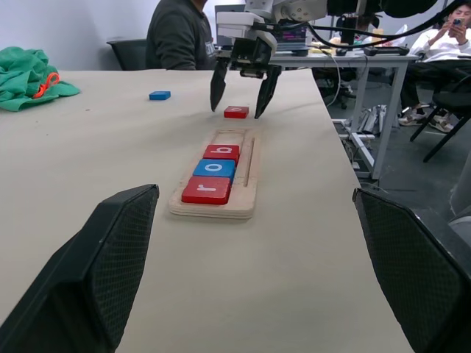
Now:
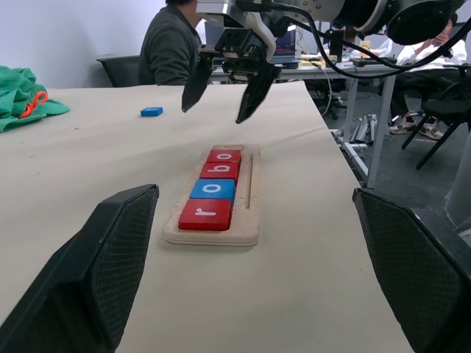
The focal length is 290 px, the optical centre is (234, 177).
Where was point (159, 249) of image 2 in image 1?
[163, 219]
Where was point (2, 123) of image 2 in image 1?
[17, 103]
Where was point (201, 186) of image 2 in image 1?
[203, 165]
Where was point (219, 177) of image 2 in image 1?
[221, 158]
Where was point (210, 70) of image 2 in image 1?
moved
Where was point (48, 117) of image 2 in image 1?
[60, 98]
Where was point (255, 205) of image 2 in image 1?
[253, 184]
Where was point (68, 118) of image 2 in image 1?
[79, 99]
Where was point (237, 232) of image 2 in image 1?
[234, 206]
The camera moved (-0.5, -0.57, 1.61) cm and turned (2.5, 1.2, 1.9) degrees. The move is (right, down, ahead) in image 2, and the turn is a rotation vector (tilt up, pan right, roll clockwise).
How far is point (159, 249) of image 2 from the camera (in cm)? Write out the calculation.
In image 1: (163, 219)
Lens distortion: small
Without the rotation = (163, 219) rotated by (-2.5, -1.2, -1.9) degrees = (158, 235)
Disparity in y = 235 - 249 = -14 px
Pixels from centre = 235 - 177 = 58 px
Depth = (focal length * move down - pixels from centre * move ahead) / disparity = (290 * (-0.57) - 58 * 1.61) / (-14) = (-165.3 - 93.38) / (-14) = -258.68 / (-14) = 18.5 cm
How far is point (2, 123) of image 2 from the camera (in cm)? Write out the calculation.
In image 1: (17, 103)
Lens distortion: small
Without the rotation = (17, 103) rotated by (-2.5, -1.2, -1.9) degrees = (7, 123)
Disparity in x = 7 - 2 = 5 px, too small to triangulate
Depth: about 42.6 cm
